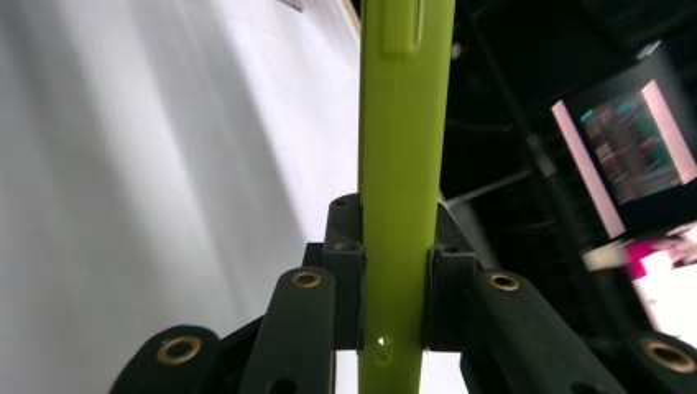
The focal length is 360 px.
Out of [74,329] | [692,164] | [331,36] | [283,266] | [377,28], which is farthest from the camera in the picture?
[692,164]

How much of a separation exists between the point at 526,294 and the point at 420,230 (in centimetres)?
2.3

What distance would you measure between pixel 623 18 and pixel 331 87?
1336 millimetres

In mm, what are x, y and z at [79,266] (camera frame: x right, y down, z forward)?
(-90, 23, 118)

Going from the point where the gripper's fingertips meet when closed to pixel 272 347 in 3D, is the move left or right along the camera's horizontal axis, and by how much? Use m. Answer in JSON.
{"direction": "left", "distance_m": 0.020}

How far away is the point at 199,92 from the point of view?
0.190m

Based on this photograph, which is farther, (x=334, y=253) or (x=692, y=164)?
(x=692, y=164)

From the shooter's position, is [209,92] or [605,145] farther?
[605,145]

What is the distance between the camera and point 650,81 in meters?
1.051

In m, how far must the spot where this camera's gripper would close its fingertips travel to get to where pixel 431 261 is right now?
0.039

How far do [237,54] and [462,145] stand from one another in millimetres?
1298

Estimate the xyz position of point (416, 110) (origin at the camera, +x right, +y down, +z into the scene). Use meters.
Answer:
(0.013, -0.016, 0.067)

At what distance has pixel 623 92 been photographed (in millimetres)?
1084

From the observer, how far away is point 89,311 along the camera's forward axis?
11.6cm

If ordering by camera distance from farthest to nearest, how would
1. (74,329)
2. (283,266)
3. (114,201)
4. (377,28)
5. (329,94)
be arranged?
(329,94) → (283,266) → (114,201) → (74,329) → (377,28)

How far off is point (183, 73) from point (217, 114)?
26 millimetres

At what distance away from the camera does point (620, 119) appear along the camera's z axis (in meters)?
1.105

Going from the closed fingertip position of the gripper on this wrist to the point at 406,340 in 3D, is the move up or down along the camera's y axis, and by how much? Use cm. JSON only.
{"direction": "down", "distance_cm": 2.6}

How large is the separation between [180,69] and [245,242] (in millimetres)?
96

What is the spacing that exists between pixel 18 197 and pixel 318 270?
0.107m

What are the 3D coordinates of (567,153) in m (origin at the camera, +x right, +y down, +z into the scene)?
(0.725, -0.144, 1.173)

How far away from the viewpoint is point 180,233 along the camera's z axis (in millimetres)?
152

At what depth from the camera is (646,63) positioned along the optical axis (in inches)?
41.03

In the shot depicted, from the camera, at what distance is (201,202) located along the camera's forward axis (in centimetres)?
16.6

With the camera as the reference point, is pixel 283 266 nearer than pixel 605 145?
Yes

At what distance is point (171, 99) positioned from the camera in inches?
6.86

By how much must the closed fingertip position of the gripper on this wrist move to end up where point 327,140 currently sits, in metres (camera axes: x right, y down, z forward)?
(-0.025, -0.051, 0.168)
